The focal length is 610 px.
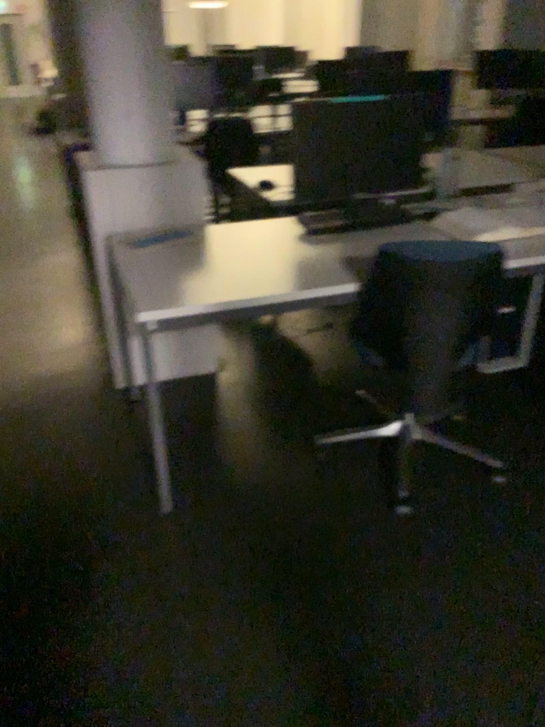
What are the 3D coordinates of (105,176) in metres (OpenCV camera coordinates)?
(-0.65, -0.70, 2.39)

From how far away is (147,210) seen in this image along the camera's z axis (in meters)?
2.45

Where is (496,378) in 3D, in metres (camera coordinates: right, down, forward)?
(0.91, 0.09, 2.48)

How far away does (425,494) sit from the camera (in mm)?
2086

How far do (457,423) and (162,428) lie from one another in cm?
115

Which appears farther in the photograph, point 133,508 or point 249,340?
point 249,340

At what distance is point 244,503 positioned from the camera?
207 cm

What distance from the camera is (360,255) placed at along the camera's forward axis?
2.07 meters

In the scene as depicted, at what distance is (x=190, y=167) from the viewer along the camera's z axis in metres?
2.45

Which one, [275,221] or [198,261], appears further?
[275,221]

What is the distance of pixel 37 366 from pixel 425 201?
1.94 m

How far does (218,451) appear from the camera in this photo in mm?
2322

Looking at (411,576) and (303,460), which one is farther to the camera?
(303,460)

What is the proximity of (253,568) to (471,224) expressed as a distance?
4.76 ft

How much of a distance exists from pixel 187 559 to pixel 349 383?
3.89 feet

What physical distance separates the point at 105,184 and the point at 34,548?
1363mm

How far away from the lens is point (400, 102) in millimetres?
2361

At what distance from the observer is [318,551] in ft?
6.13

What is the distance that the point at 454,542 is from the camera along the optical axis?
74.3 inches

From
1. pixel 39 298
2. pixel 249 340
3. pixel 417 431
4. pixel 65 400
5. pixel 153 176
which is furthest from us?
pixel 39 298

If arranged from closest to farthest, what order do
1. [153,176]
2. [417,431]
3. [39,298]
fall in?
[417,431], [153,176], [39,298]

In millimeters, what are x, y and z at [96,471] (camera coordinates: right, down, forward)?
(-637, 422, 2230)

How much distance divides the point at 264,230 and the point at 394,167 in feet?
1.93
